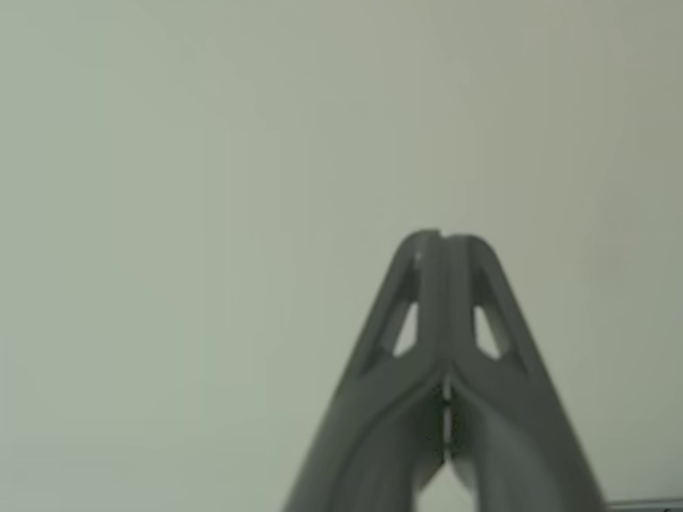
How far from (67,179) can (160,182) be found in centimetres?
7.7

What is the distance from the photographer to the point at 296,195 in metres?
0.71

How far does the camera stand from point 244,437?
2.828ft

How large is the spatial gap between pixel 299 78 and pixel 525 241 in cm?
26.3

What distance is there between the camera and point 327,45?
63.3 centimetres

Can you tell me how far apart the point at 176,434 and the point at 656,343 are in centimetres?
51.1

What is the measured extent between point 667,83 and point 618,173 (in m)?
0.09

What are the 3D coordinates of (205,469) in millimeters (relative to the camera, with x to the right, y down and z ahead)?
(-145, 230, 885)

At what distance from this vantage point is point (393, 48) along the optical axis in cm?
63.3

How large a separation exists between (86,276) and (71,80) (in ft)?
0.62

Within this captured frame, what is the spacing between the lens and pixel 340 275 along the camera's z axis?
2.472 feet

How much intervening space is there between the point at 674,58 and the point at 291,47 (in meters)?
0.32

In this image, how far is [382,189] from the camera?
0.70 m

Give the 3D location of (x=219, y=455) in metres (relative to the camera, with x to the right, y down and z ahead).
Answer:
(-0.128, 0.213, 0.874)

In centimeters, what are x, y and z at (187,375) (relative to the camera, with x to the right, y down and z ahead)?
(-15.2, 11.9, 81.4)

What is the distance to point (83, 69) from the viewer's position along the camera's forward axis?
2.107 feet

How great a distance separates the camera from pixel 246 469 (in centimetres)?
88.5

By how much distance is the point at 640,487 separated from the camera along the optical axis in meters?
0.92
